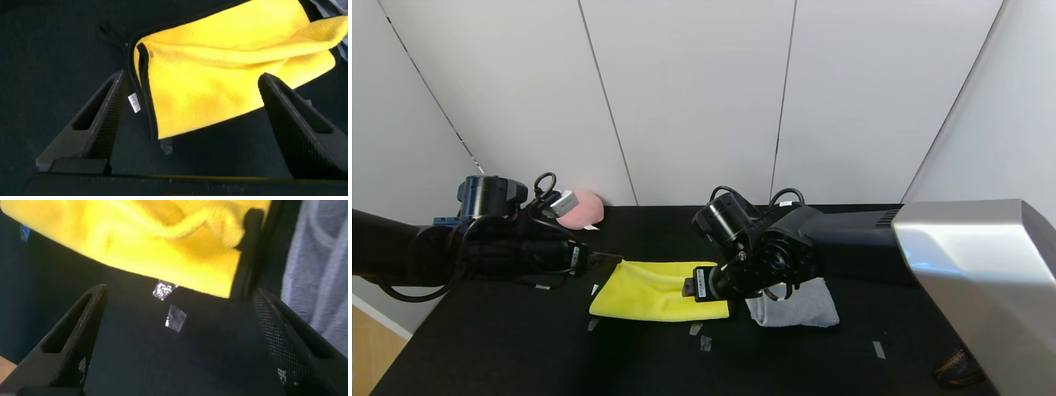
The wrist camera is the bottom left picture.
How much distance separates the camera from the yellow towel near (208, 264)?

The camera is 182 mm from the yellow towel near (208, 264).

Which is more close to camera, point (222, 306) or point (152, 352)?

Should be point (222, 306).

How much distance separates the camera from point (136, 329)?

Roughly 237 mm from the viewpoint.

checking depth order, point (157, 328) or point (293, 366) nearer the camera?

Point (293, 366), by the look of it.

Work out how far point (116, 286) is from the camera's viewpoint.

Roughly 232 mm from the viewpoint.

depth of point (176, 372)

Somewhere near 235 mm.

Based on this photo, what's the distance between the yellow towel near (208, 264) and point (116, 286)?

110 mm or so.

